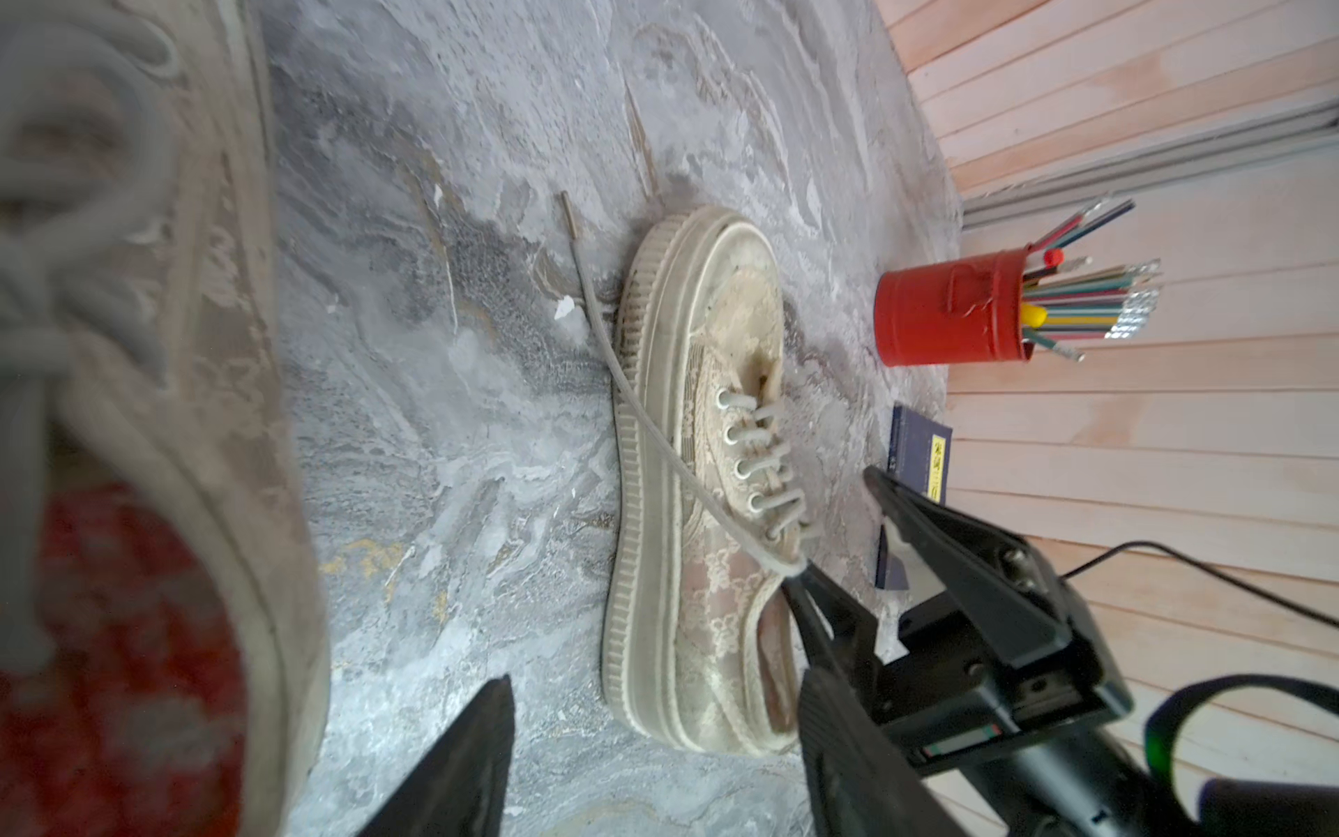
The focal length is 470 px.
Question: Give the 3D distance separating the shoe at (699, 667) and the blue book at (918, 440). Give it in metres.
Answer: The distance is about 0.430 metres.

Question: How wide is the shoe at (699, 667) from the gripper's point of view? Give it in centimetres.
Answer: Probably around 7.7 centimetres.

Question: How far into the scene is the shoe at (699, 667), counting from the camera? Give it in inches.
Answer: It's about 7.7 inches away.

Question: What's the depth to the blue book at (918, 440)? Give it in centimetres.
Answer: That's 51.9 centimetres.

